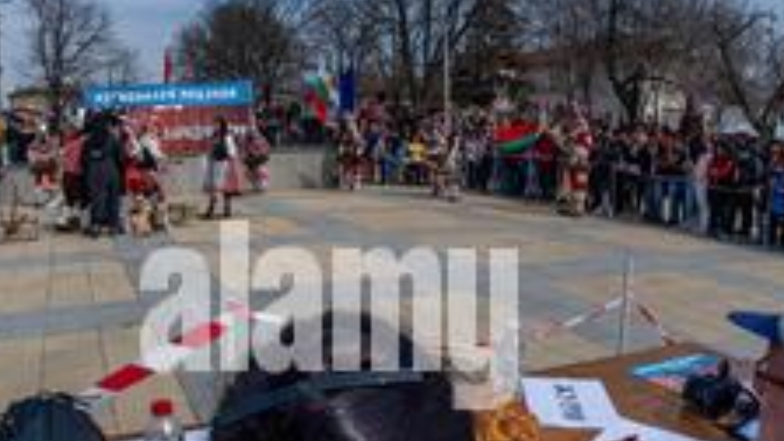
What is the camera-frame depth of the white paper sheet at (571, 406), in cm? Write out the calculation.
Opposite edges: (524, 401), (615, 404)
Physical span parallel to the image plane ≈ 33.5 cm
Span in the image = sqrt((615 - 524)^2 + (404 - 401)^2) = 91 px
Focal length ≈ 960 px
Distance = focal length * physical span / span in the image = 960 * 33.5 / 91 = 353.4 cm
